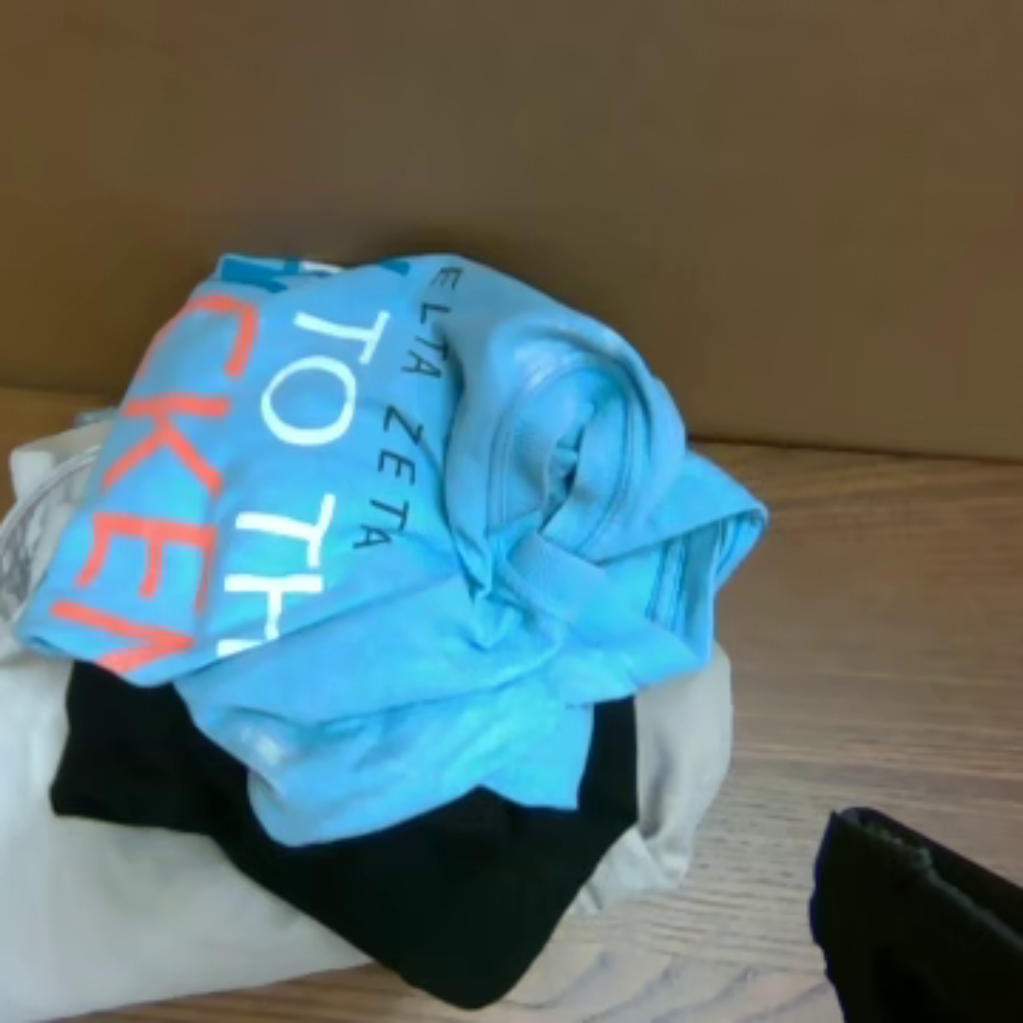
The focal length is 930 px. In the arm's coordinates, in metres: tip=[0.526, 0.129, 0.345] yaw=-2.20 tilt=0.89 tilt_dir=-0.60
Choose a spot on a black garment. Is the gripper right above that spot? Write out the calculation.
Black garment: at (444, 893)
Going straight down, the gripper lands at: (402, 908)
Offset right in the image: about 0.014 m
Offset up in the image: about 0.004 m
Image right, in the arm's axes = (cos(yaw), sin(yaw)) = (cos(-2.20), sin(-2.20)) = (-0.589, -0.808)
Image up, in the arm's axes = (-sin(yaw), cos(yaw)) = (0.808, -0.589)
Move = offset right * image right + offset up * image up = 0.014 * (-0.589, -0.808) + 0.004 * (0.808, -0.589) = (-0.005, -0.014) m
Target = tip + move = (0.526, 0.129) + (-0.005, -0.014) = (0.521, 0.115) m
Length of the move = sqrt((-0.005)^2 + (-0.014)^2) = 0.015 m
Lined up (within 0.02 m)? 0.015 < 0.02, so yes
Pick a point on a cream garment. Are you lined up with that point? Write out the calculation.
Cream garment: at (109, 919)
Going straight down, the gripper lands at: (402, 908)
Offset right in the image: about -0.112 m
Offset up in the image: about -0.005 m
Image right, in the arm's axes = (cos(yaw), sin(yaw)) = (cos(-2.20), sin(-2.20)) = (-0.589, -0.808)
Image up, in the arm's axes = (-sin(yaw), cos(yaw)) = (0.808, -0.589)
Move = offset right * image right + offset up * image up = -0.112 * (-0.589, -0.808) + (-0.005) * (0.808, -0.589) = (0.062, 0.093) m
Target = tip + move = (0.526, 0.129) + (0.062, 0.093) = (0.588, 0.222) m
Length of the move = sqrt(0.062^2 + 0.093^2) = 0.112 m
Lined up (within 0.02 m)? 0.112 >= 0.02, so no
